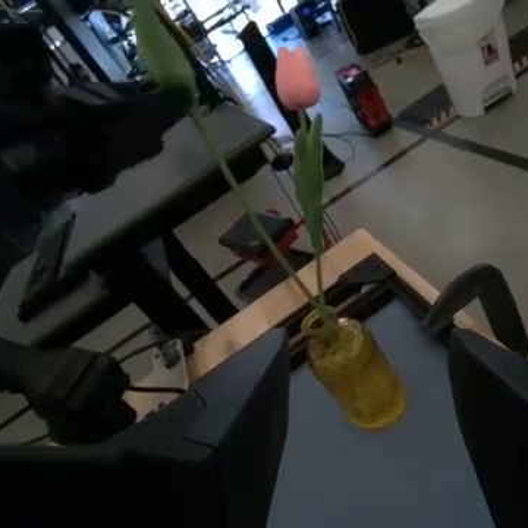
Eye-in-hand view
> Stitching this image onto the right end of a panorama, would the vase sit nearer the stitch line than the far edge?
No.
> Is the vase most distant from the right or left edge of the photo?
Left.
